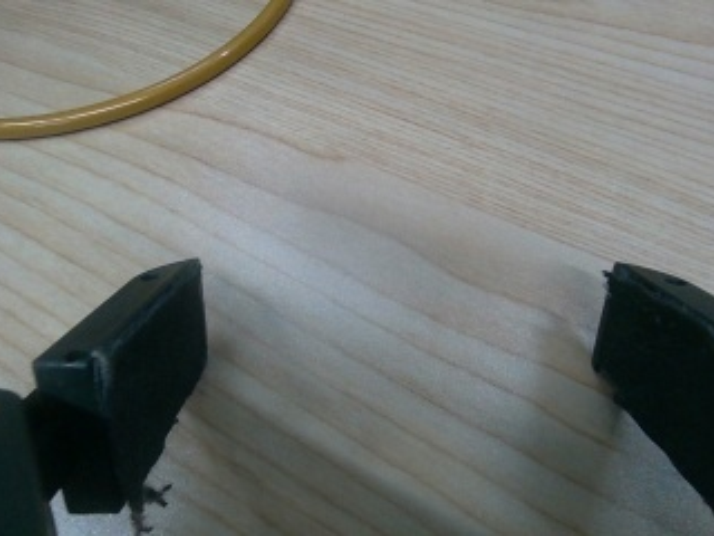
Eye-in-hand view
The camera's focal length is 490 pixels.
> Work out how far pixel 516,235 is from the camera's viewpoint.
roughly 14.5 cm
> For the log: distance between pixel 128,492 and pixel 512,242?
roughly 11.5 cm
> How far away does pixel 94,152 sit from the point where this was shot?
roughly 16.4 cm
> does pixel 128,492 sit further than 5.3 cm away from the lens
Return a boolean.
true
